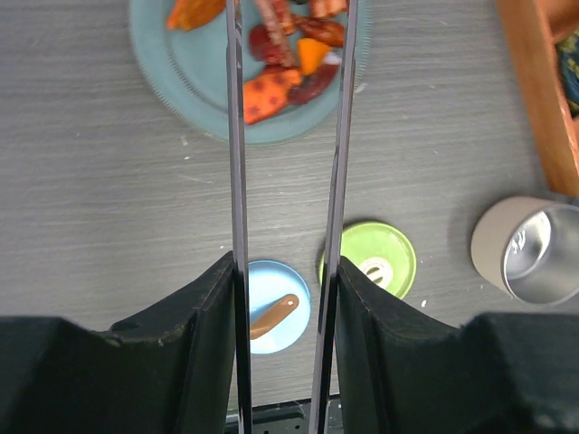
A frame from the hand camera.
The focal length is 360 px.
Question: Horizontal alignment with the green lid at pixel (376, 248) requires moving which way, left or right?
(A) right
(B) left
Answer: A

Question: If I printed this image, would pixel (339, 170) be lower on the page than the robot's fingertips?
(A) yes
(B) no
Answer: B

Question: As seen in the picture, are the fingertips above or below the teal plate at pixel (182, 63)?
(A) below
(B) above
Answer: A

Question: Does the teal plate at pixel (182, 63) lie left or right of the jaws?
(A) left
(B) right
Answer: A

